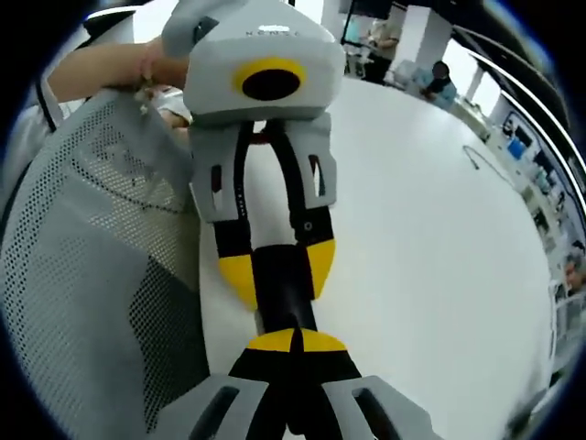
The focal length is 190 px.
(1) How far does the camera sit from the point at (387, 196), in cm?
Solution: 21.7 cm
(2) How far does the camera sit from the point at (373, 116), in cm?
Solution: 33.5 cm
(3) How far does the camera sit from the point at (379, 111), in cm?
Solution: 36.1 cm
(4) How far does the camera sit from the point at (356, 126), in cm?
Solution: 29.8 cm
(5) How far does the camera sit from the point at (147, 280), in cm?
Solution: 14.3 cm
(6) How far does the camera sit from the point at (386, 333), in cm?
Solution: 14.1 cm
